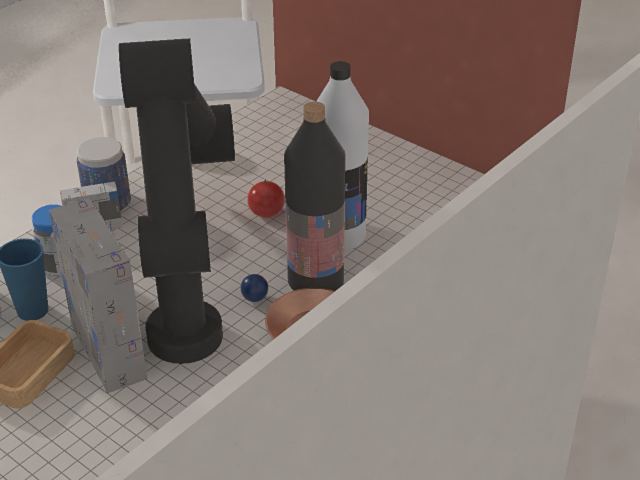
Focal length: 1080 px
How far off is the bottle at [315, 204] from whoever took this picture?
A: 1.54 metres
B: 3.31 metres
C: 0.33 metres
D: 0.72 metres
A
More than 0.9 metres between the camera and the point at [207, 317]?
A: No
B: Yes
B
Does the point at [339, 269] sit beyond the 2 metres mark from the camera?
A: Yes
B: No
B
